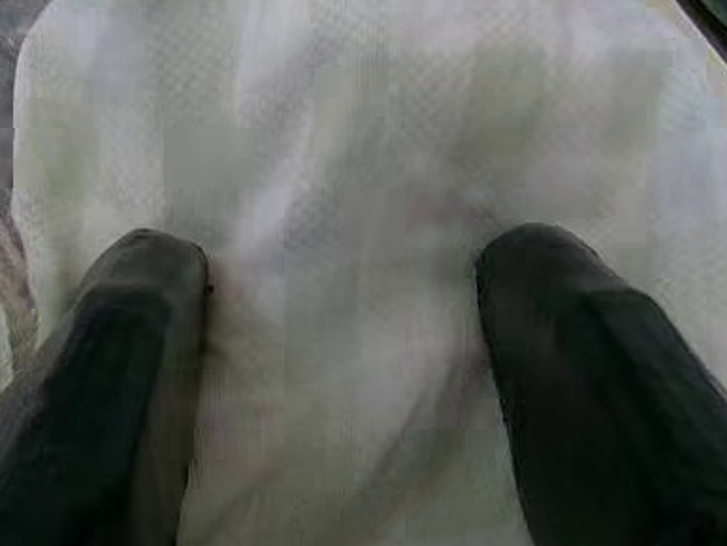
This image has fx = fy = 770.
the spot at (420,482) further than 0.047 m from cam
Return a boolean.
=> true
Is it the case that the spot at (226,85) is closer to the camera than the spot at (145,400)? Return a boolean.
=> false
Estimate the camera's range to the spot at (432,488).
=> The spot at (432,488) sits about 0.097 m away.
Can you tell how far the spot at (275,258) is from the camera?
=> 0.096 m.
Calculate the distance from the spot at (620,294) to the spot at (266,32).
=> Roughly 0.052 m in a straight line.
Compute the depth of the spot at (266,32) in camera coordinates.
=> 0.094 m, roughly.
